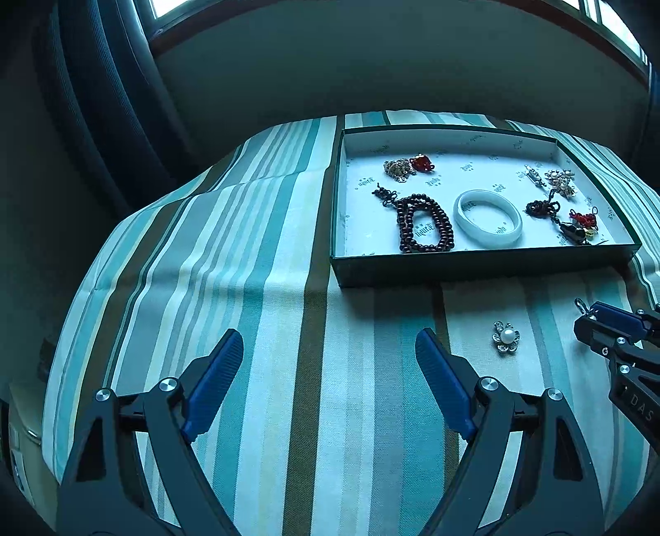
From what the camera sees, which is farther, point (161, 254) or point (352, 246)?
point (161, 254)

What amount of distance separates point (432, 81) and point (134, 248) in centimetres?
79.5

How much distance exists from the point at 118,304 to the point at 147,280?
54 mm

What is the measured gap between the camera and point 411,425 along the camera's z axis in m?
0.120

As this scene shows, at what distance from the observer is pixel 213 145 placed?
72.9cm

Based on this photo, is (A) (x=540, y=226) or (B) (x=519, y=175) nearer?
(A) (x=540, y=226)

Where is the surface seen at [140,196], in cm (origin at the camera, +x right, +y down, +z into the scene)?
(-55.9, -21.0, 57.2)

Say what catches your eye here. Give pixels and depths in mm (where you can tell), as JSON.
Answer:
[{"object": "white bangle", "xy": [487, 218]}, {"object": "dark green box", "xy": [474, 270], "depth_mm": 156}, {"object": "pearl flower brooch", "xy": [507, 337], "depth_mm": 131}]

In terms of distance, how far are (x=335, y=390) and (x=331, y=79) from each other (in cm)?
72.7

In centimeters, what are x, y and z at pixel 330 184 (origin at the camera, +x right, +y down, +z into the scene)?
(0.0, -9.3, 27.2)

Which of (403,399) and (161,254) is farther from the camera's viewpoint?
(161,254)

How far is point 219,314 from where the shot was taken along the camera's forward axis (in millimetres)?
191

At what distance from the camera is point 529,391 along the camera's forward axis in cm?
11.0

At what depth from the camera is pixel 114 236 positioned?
0.321 meters

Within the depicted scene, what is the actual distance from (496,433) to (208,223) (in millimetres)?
310

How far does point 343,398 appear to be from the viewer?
0.452 feet

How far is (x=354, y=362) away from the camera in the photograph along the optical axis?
0.151 meters

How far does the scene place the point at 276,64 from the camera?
0.523m
